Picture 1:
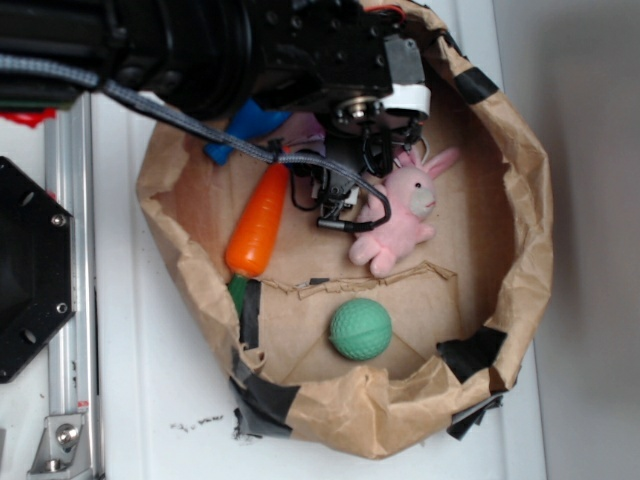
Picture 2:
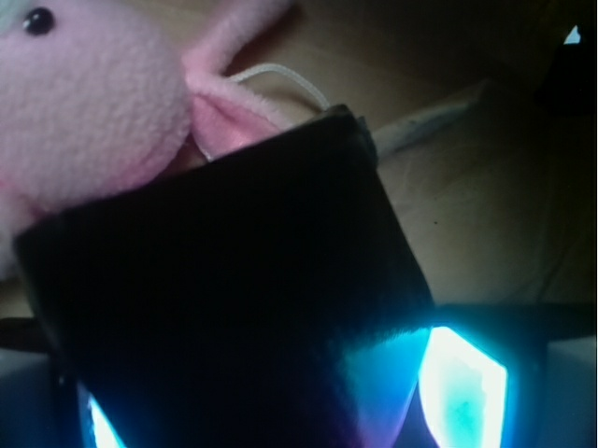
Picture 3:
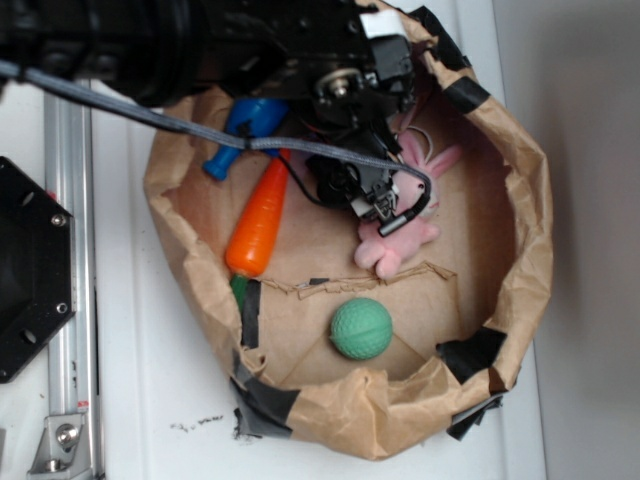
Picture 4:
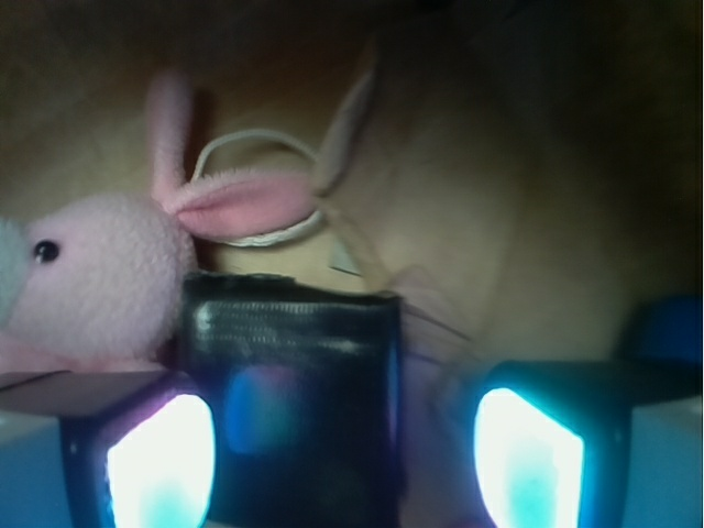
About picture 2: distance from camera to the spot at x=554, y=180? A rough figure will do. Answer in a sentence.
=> I'd say 3 inches.
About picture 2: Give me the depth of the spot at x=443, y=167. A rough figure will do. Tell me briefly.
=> Estimated at 3 inches.
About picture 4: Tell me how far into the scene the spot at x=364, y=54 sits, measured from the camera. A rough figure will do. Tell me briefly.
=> Estimated at 3 inches.
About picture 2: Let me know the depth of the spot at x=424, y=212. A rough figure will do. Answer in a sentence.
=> That's 3 inches.
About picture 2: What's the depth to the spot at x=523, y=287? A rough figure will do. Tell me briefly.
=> Maybe 3 inches.
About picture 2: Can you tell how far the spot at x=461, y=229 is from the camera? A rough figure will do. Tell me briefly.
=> Roughly 3 inches from the viewpoint.
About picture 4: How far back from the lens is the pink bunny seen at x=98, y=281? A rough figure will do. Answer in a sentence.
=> It's 2 inches away.
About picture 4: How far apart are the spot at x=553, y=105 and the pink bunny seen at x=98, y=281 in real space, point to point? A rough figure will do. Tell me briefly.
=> Best guess: 4 inches.
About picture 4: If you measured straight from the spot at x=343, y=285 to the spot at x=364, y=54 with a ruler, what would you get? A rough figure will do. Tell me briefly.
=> Roughly 2 inches.
